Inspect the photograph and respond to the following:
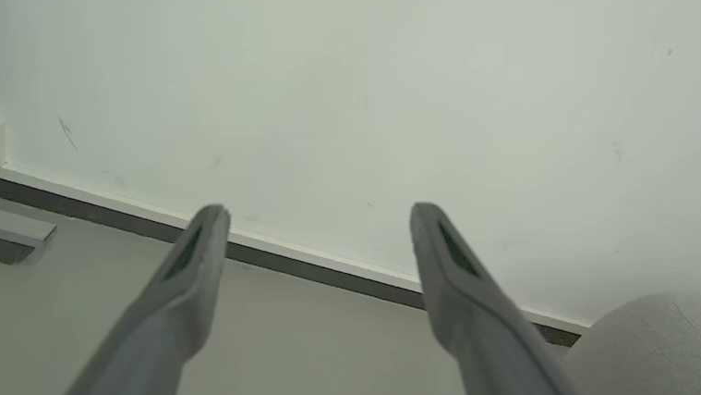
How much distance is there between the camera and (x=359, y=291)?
3.016ft

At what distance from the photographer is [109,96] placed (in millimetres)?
692

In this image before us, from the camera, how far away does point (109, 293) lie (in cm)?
69.3

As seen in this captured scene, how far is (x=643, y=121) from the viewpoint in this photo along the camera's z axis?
760 mm

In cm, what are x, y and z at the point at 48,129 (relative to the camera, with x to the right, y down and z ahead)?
(-51.5, -11.6, 71.3)

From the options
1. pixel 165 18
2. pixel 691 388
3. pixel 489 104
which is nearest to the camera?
pixel 691 388

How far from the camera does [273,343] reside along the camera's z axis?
73.9cm

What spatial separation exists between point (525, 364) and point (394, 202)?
754mm

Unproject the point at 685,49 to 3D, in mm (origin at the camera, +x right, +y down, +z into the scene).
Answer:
(509, -225, 701)

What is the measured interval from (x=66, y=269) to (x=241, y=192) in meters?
0.314

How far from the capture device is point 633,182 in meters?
0.820

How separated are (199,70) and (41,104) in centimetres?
28.1

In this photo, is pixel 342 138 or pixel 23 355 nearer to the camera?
pixel 23 355

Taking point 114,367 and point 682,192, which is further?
point 682,192

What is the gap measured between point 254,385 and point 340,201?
0.335m

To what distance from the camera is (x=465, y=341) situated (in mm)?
80

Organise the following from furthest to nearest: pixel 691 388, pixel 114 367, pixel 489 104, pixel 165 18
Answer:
pixel 489 104 → pixel 165 18 → pixel 691 388 → pixel 114 367

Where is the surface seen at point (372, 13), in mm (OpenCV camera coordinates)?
(33, -270, 654)

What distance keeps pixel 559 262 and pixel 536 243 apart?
0.233 feet

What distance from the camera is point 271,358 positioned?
2.340ft

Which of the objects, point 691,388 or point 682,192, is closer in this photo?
point 691,388

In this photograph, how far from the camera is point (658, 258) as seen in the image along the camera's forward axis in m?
0.910

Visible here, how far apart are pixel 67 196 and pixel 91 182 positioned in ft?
0.162
